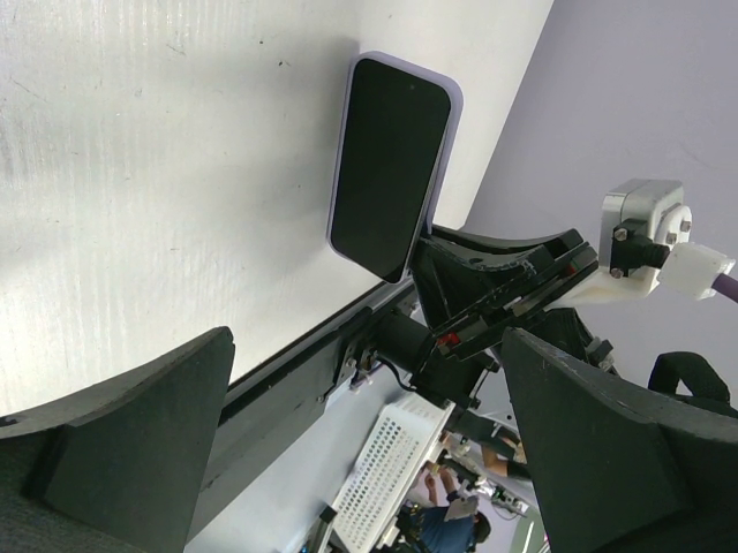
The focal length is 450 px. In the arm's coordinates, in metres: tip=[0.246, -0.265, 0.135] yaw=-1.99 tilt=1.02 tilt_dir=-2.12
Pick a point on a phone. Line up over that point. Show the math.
Phone: pixel (404, 108)
Going straight down, the gripper lands at: (123, 199)
Gap right in the image ~ 0.150 m
Gap up in the image ~ -0.032 m, ignoring height (the point only appears above the landing spot because of the viewpoint)
Image right, in the arm's axes = (cos(yaw), sin(yaw)) = (cos(-1.99), sin(-1.99)) = (-0.407, -0.913)
Image up, in the arm's axes = (-sin(yaw), cos(yaw)) = (0.913, -0.407)
Move = gap right * image right + gap up * image up = 0.150 * (-0.407, -0.913) + (-0.032) * (0.913, -0.407) = (-0.090, -0.124) m
Target = tip + move = (0.246, -0.265) + (-0.090, -0.124) = (0.156, -0.389) m
Distance to move = sqrt((-0.090)**2 + (-0.124)**2) = 0.153 m
Lined up before the move (within 0.02 m)? 0.153 >= 0.02, so no
